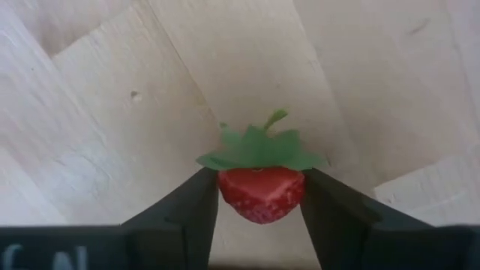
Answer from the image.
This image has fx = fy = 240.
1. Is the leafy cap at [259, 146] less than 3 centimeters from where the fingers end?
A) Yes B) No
A
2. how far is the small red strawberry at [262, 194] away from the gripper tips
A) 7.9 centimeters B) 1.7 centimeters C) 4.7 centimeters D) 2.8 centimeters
D
